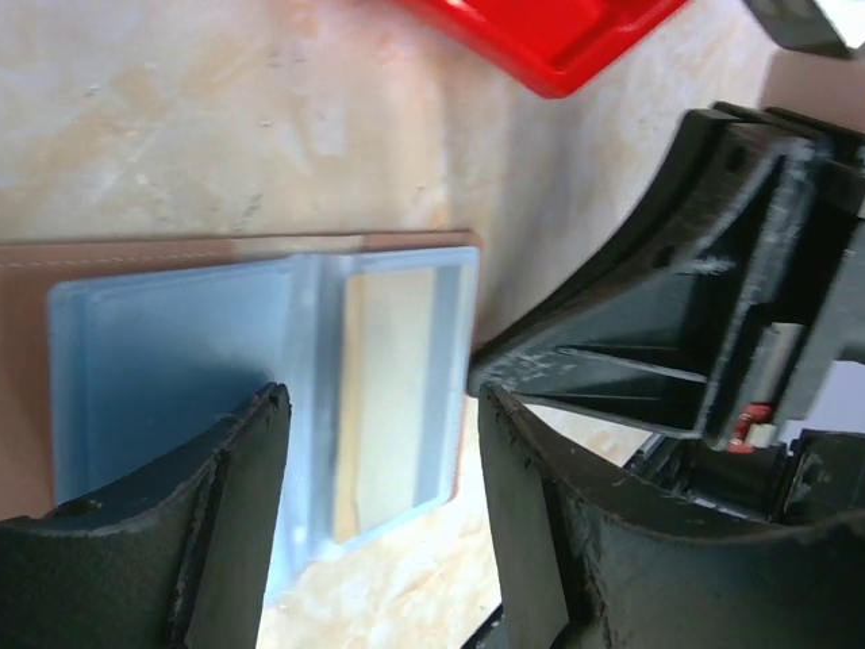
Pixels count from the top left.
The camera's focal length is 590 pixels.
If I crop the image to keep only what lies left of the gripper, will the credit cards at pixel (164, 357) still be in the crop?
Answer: yes
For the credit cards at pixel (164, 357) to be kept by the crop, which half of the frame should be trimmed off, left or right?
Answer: right
